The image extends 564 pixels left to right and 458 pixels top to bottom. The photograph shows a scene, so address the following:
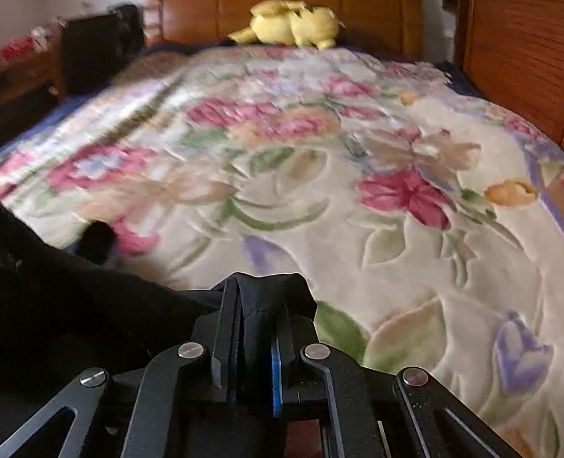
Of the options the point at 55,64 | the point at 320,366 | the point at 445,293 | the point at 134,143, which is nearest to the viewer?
the point at 320,366

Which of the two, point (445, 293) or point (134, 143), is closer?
point (445, 293)

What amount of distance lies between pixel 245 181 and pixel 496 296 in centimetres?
33.4

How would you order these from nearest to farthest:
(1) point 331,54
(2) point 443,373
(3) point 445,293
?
1. (2) point 443,373
2. (3) point 445,293
3. (1) point 331,54

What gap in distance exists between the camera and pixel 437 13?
1232 millimetres

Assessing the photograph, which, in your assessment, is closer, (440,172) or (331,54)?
(440,172)

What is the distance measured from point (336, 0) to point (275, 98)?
884mm

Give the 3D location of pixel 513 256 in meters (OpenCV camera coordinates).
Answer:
(0.259, 0.035, 0.290)

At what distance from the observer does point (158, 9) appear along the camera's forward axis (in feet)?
4.147

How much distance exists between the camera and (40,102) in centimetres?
115.9

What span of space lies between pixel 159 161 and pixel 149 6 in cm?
136.7

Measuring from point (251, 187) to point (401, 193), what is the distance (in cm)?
19.5

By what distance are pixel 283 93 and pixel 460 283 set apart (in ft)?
2.312

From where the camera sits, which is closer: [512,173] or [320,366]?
[320,366]

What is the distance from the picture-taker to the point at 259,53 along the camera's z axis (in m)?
1.124

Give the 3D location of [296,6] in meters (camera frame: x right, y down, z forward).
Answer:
(0.081, -0.909, 1.099)

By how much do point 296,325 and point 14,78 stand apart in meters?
1.617

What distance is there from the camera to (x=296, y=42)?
1.148 m

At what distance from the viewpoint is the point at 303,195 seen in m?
0.397

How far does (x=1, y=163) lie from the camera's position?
0.527 meters

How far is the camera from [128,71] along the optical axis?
3.634ft

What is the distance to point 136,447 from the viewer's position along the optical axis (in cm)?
4.7

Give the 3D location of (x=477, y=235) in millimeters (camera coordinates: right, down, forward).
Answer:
(225, 11, 322)
